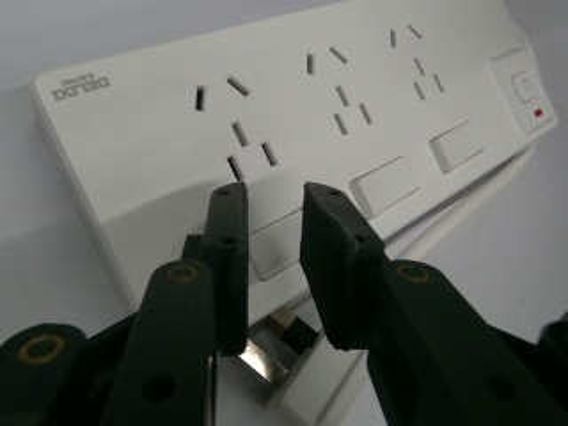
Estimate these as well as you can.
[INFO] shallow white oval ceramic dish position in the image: Not in the image
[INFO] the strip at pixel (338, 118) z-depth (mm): 138
